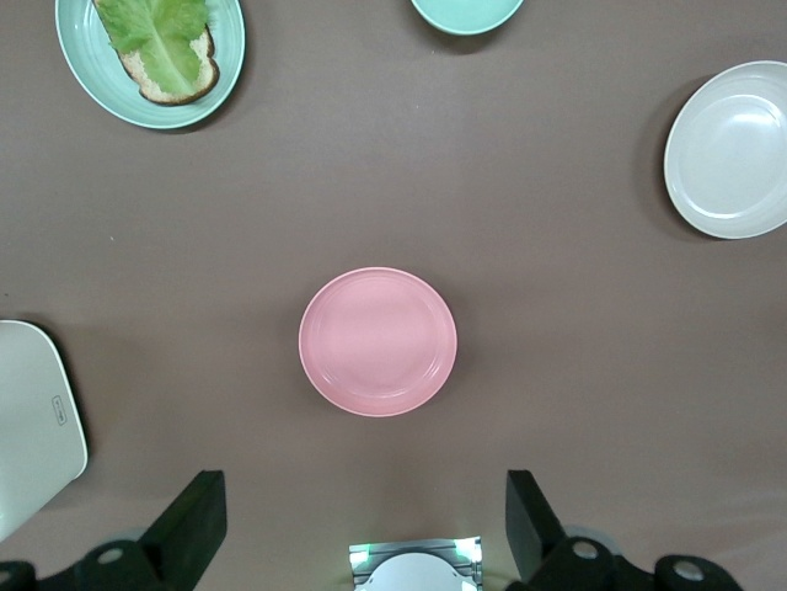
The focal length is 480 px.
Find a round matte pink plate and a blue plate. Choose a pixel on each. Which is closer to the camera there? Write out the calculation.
Round matte pink plate: pixel (378, 331), depth ≈ 61.7 cm
Blue plate: pixel (94, 62), depth ≈ 52.8 cm
Comparison: 52.8 < 61.7
Answer: blue plate
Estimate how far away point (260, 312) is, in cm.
61.2
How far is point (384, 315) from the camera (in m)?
0.612
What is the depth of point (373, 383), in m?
0.634
